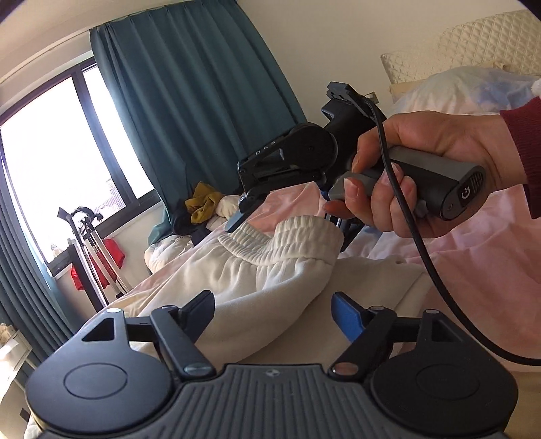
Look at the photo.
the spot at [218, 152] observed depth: 69.9 inches
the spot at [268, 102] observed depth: 78.0 inches
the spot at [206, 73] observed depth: 65.2 inches
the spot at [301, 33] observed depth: 62.0 inches
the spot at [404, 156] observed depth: 7.1 inches
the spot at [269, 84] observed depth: 76.7 inches
